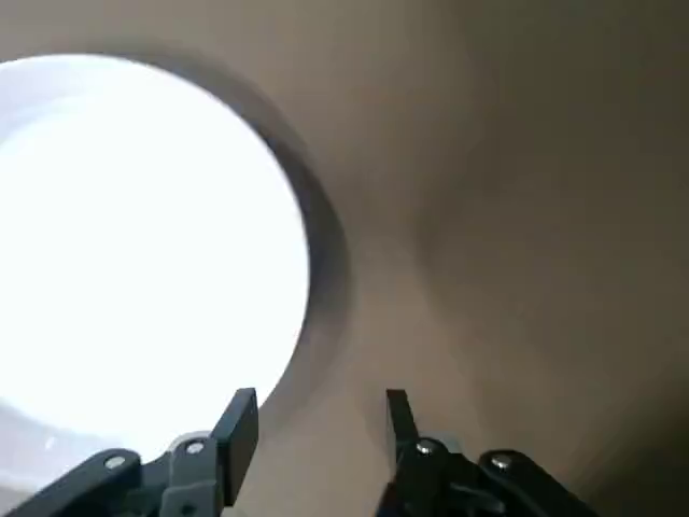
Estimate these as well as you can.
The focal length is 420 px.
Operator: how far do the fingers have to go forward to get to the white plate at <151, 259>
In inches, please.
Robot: 1.8in
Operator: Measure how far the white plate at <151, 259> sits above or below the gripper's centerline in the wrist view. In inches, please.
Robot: up by 2.0in
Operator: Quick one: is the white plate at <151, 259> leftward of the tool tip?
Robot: yes
